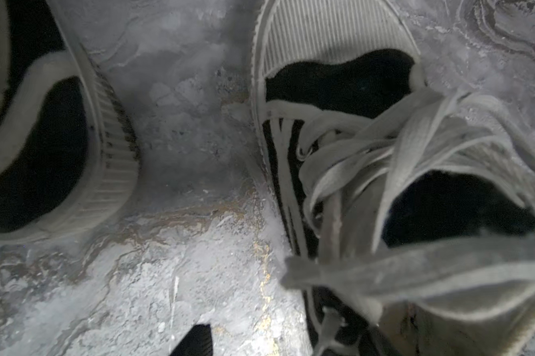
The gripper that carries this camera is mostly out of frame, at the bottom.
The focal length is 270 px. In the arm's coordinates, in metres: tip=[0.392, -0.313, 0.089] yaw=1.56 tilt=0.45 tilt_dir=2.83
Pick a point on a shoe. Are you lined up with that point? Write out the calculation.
Shoe: at (24, 150)
Spot straight below the gripper: (270, 271)
Offset right in the picture ≈ -0.087 m
Offset up in the picture ≈ 0.063 m
Picture right, in the arm's axes = (cos(yaw), sin(yaw)) = (cos(1.56), sin(1.56)) = (0.011, 1.000)
Picture up, in the arm's axes = (-sin(yaw), cos(yaw)) = (-1.000, 0.011)
Move = offset right × picture right + offset up × picture up = -0.087 × (0.011, 1.000) + 0.063 × (-1.000, 0.011) = (-0.064, -0.086) m
Goal = tip + move = (0.392, -0.313) + (-0.064, -0.086) = (0.328, -0.399) m
Distance to move = √((-0.064)² + (-0.086)²) = 0.107 m
Lined up (within 0.02 m)? 0.107 ≥ 0.02, so no
